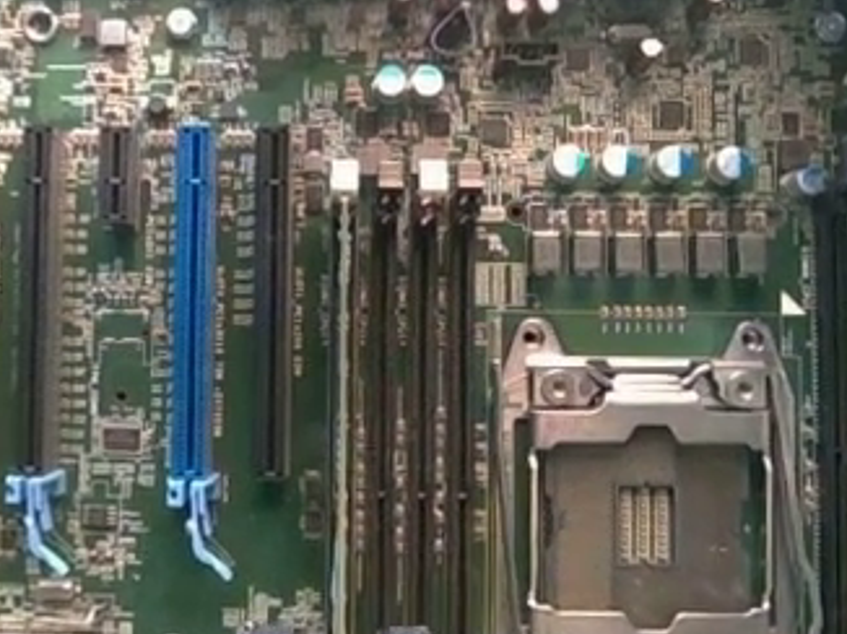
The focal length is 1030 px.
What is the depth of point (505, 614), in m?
0.26
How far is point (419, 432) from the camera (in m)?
0.26
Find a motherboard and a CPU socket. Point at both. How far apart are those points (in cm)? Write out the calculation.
Motherboard: pixel (544, 328), depth ~ 26.6 cm
CPU socket: pixel (648, 570), depth ~ 25.8 cm
Offset in the image plane ~ 6.6 cm
Depth offset = 26.6 - 25.8 = 0.8 cm
Total distance = sqrt(offset in the image plane**2 + depth offset**2) = sqrt(6.6**2 + 0.8**2) = 6.6 cm
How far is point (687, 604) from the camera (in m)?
0.26
